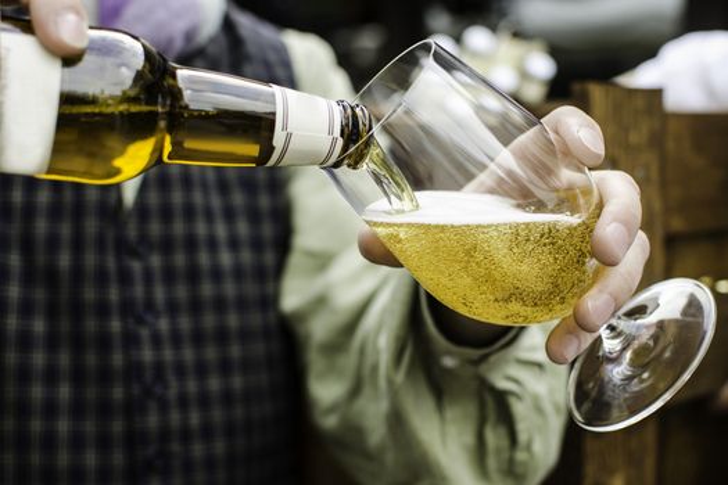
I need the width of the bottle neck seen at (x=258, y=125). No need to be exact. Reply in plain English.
Something like 1 inch.
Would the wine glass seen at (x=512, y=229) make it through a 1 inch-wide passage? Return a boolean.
False
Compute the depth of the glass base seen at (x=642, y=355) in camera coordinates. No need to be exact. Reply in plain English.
Its depth is about 20 inches.
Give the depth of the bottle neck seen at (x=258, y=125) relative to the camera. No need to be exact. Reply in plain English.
The camera is 17 inches from the bottle neck seen at (x=258, y=125).
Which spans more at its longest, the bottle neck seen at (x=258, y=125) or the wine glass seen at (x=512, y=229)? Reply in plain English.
In real life, the wine glass.
